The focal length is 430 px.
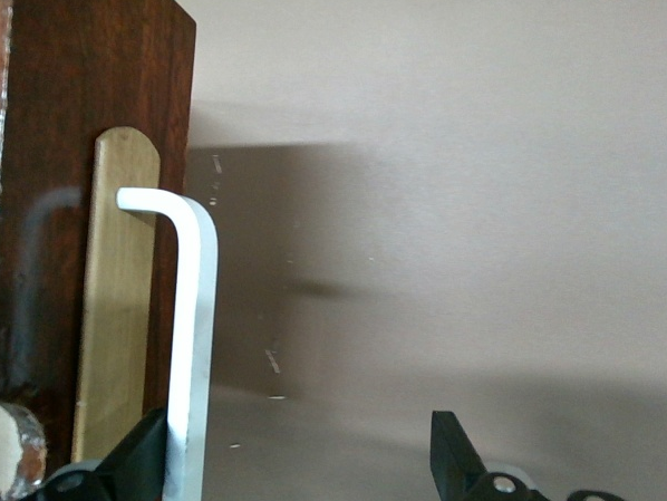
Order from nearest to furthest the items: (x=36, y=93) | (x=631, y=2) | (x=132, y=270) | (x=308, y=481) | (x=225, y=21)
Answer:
1. (x=36, y=93)
2. (x=132, y=270)
3. (x=631, y=2)
4. (x=308, y=481)
5. (x=225, y=21)

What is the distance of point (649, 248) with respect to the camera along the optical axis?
0.229m

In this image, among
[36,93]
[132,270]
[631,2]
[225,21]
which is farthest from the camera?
[225,21]

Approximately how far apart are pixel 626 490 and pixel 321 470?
172 millimetres

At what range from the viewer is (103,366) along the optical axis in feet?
0.487

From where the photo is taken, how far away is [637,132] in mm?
233

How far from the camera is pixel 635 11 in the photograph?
0.772ft

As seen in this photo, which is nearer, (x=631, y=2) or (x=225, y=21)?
(x=631, y=2)

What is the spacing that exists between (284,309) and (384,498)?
0.133 metres

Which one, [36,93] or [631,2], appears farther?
[631,2]

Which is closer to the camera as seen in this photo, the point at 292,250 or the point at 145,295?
the point at 145,295

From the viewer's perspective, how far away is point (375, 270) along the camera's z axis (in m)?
0.272

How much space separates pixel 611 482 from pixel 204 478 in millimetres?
254

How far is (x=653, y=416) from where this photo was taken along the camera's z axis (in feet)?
0.741

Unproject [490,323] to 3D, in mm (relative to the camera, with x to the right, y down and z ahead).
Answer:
(91, 42, 251)

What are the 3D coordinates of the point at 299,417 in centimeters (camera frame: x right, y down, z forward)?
(-2.2, 11.0, 28.3)

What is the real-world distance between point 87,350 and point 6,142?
0.069 m

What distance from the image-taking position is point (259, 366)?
29.2 centimetres

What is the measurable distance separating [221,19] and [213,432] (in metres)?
0.293

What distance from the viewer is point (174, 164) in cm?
18.3

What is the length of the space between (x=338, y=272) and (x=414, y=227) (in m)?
0.056

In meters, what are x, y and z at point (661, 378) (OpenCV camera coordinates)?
(0.173, 0.068, 0.225)

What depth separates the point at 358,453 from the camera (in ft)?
0.887
